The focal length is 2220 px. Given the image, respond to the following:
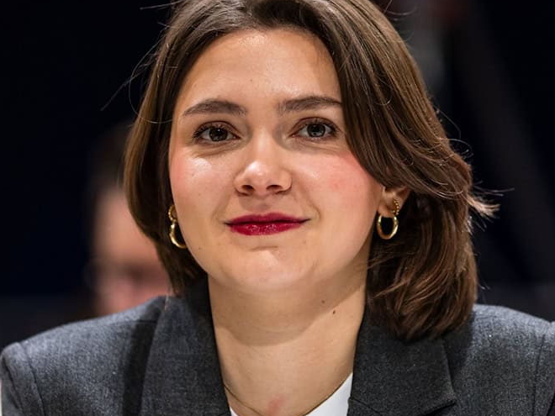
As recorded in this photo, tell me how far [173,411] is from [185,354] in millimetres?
190

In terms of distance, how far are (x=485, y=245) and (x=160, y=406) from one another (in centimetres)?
399

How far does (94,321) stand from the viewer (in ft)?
15.0

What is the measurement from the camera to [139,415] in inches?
164

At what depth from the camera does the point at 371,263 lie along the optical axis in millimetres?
4389

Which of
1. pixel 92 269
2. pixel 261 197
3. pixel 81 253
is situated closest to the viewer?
pixel 261 197

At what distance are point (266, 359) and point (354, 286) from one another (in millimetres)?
240

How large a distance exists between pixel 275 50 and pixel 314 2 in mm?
124

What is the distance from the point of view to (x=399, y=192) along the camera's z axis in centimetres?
423

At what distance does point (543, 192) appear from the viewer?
817cm

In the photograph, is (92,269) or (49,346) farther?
(92,269)

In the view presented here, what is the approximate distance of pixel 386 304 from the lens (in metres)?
4.31

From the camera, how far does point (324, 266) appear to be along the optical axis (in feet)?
13.0

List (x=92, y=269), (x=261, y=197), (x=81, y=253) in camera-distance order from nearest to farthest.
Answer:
(x=261, y=197) → (x=92, y=269) → (x=81, y=253)

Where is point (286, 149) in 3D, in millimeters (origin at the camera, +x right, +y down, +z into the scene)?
(15, -103, 3885)

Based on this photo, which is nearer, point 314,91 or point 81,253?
point 314,91

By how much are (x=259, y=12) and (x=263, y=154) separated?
1.13 ft

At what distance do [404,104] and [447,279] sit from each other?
44cm

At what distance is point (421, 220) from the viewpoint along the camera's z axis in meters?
4.36

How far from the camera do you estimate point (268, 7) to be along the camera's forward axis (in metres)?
4.05

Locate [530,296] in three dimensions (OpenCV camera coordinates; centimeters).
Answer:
(79, 28, 697)

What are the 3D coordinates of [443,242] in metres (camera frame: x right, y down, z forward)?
(0.32, 0.07, 4.31)

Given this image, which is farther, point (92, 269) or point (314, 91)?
point (92, 269)
